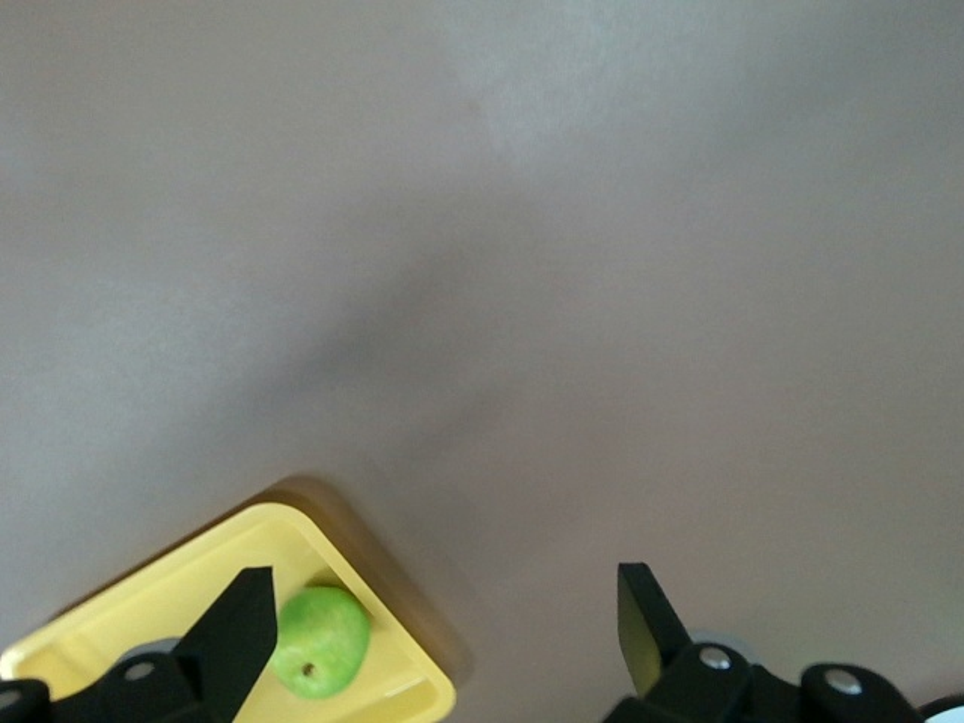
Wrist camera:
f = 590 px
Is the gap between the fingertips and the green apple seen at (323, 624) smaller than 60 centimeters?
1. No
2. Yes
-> 2. Yes
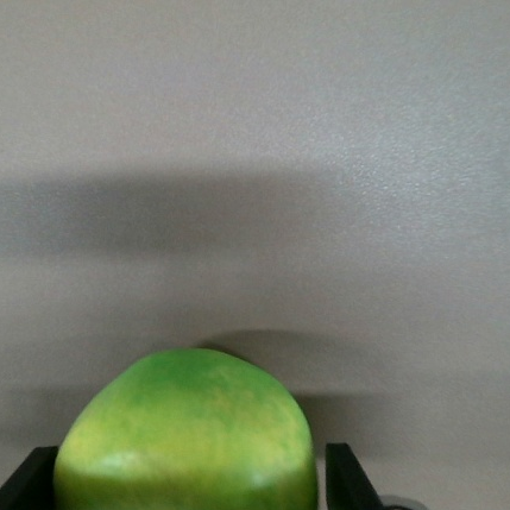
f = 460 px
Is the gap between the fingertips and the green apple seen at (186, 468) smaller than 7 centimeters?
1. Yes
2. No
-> 1. Yes
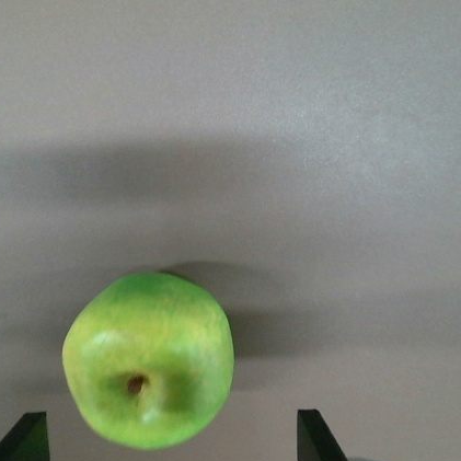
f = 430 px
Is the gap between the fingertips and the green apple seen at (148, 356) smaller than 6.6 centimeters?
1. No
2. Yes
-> 2. Yes
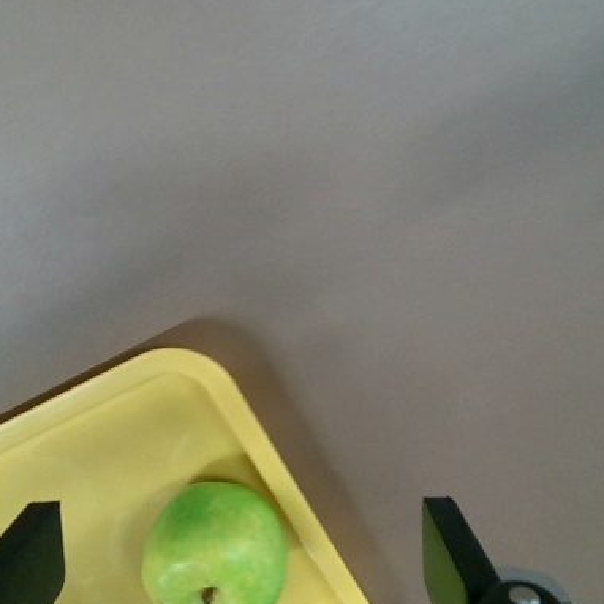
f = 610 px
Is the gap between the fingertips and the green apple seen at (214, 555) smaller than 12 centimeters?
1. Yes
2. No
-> 2. No
